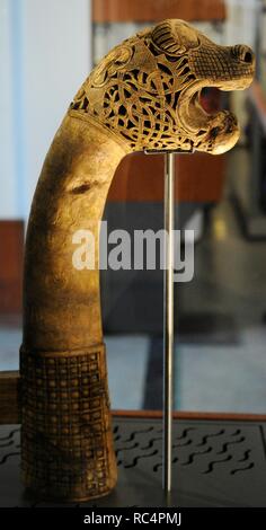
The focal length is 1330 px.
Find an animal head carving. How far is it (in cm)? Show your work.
Position in the image: (167, 89)
Edges: (74, 98), (250, 80)
Apparent size = √((250 - 74)² + (98 - 80)²) = 177 px
Real size ≈ 18.6 cm
Distance = focal length × real size / apparent size = 1330 × 18.6 / 177 = 139.8 cm
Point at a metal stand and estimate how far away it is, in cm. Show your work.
Position in the image: (169, 311)
Edges: (169, 152), (169, 497)
Apparent size = 497 - 152 = 345 px
Real size ≈ 37.8 cm
Distance = focal length × real size / apparent size = 1330 × 37.8 / 345 = 145.7 cm
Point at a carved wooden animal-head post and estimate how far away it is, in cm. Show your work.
Position in the image: (74, 203)
Edges: (30, 487), (166, 20)
Apparent size = √((166 - 30)² + (487 - 20)²) = 486 px
Real size ≈ 52.3 cm
Distance = focal length × real size / apparent size = 1330 × 52.3 / 486 = 143.1 cm
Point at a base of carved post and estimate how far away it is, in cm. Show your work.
Position in the image: (67, 424)
Edges: (61, 352), (72, 500)
Apparent size = √((72 - 61)² + (500 - 352)²) = 148 px
Real size ≈ 16.2 cm
Distance = focal length × real size / apparent size = 1330 × 16.2 / 148 = 145.6 cm
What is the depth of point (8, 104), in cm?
193.7
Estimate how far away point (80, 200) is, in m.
1.424
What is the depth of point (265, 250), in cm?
197.7
